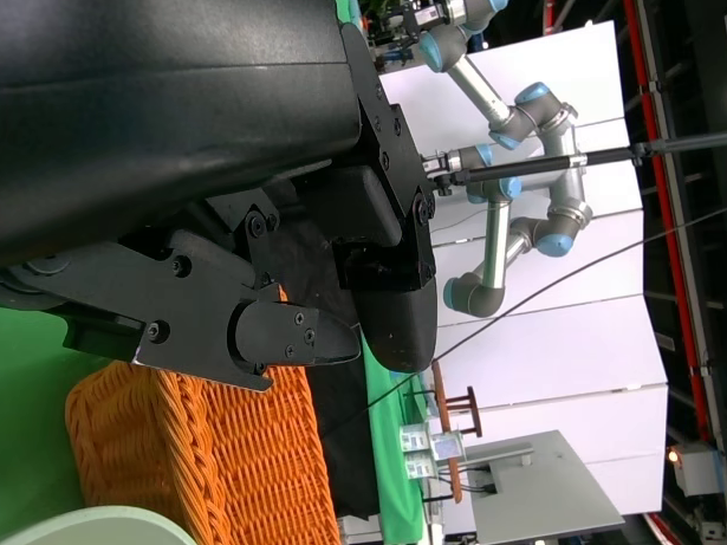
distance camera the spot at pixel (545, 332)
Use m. 2.07 m
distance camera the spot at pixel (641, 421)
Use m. 1.99 m
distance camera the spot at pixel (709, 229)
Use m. 3.59 m
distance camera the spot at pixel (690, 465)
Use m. 3.89 m
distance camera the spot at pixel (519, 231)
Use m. 1.73 m
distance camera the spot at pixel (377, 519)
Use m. 0.90 m
